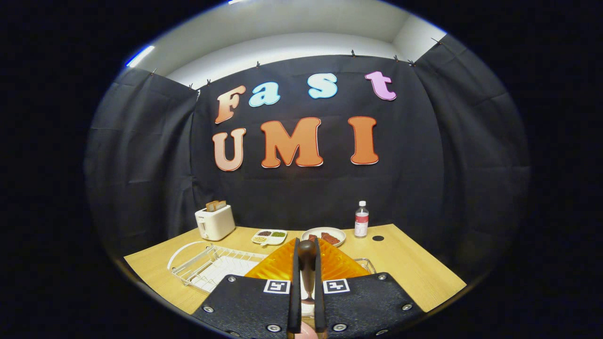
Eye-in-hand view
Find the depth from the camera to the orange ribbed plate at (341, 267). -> Looks like 8.6 centimeters.
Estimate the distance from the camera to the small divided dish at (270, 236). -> Its depth is about 64.2 centimeters.
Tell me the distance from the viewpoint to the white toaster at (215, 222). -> Approximately 55.4 centimeters.
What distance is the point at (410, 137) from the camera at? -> Maybe 70.4 centimeters.
